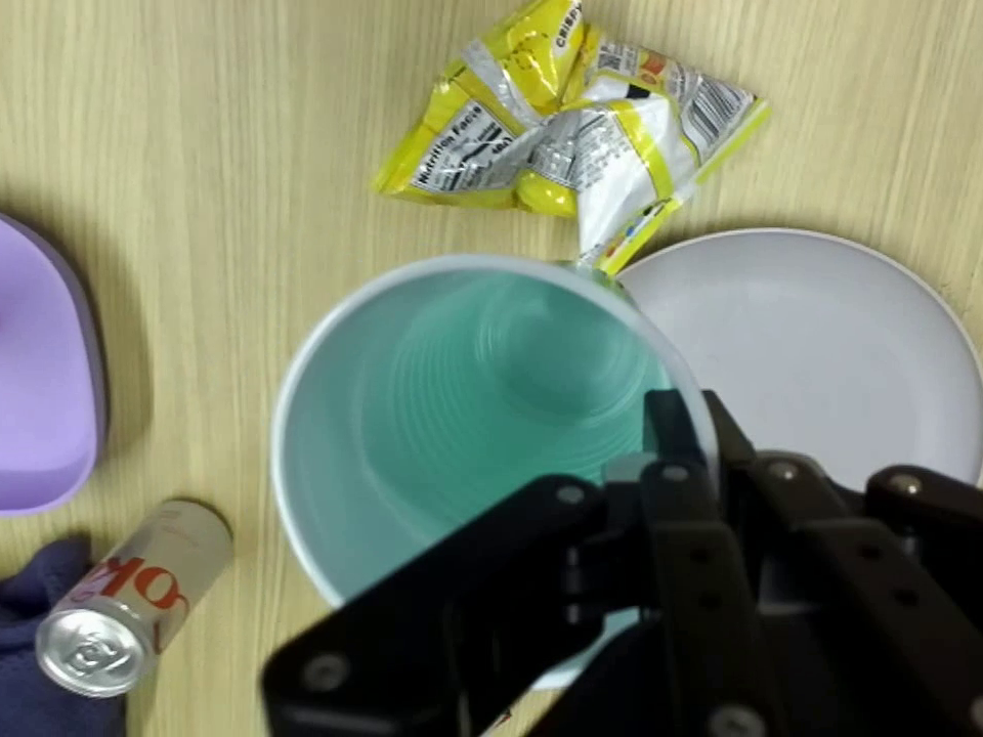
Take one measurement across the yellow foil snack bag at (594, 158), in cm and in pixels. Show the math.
Physical size ≈ 12.1 cm
Edge pixels: (442, 76), (680, 204)
Apparent size = √((680 − 442)² + (204 − 76)²) = 270 px
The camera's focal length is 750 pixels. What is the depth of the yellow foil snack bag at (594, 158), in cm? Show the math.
Distance = focal length × physical size / apparent size = 750 × 12.1 / 270 = 33.6 cm
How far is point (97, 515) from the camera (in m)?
0.47
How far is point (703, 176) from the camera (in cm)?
35.6
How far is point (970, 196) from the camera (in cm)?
38.0
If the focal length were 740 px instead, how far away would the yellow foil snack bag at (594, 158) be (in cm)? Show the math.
Distance = focal length × physical size / apparent size = 740 × 12.1 / 270 = 33.2 cm
